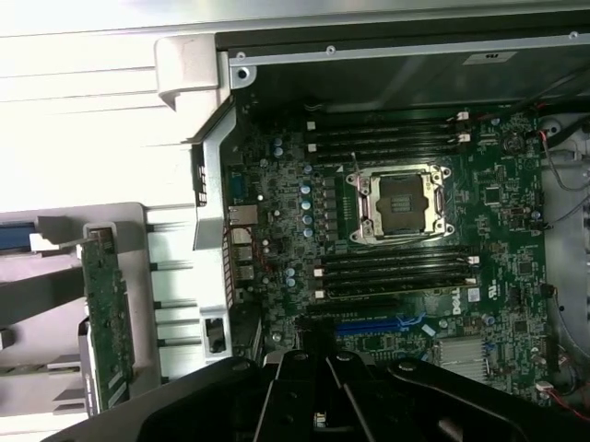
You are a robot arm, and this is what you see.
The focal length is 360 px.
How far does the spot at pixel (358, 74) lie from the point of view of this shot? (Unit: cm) The z-distance from the camera to the spot at pixel (358, 74) is 24.7 cm.
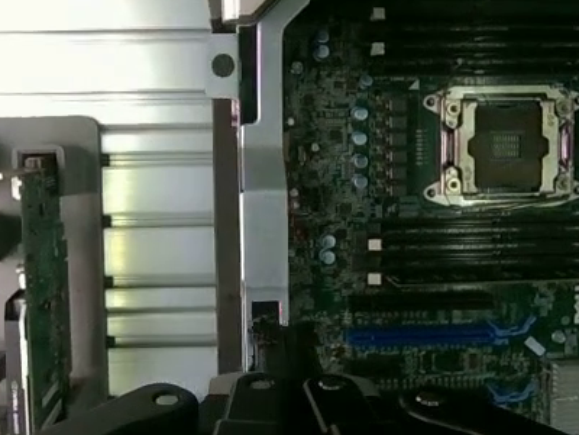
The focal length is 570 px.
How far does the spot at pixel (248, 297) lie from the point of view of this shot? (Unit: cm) The z-distance from the camera to the spot at pixel (248, 297) is 20.6 cm.
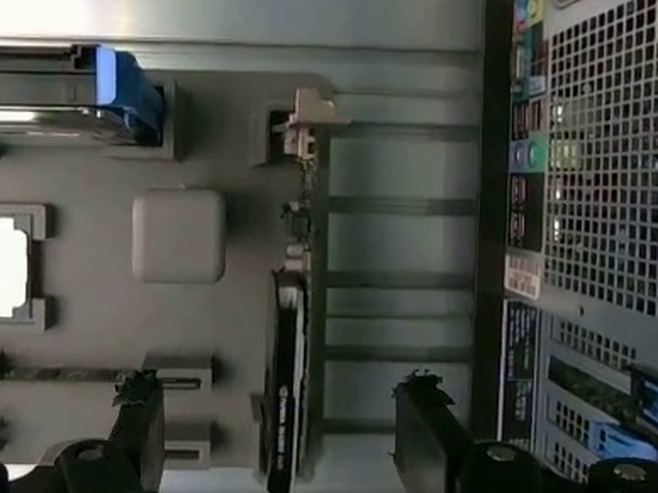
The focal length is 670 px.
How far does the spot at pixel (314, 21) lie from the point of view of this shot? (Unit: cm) The z-distance from the camera to the spot at pixel (314, 21) is 34.5 cm.
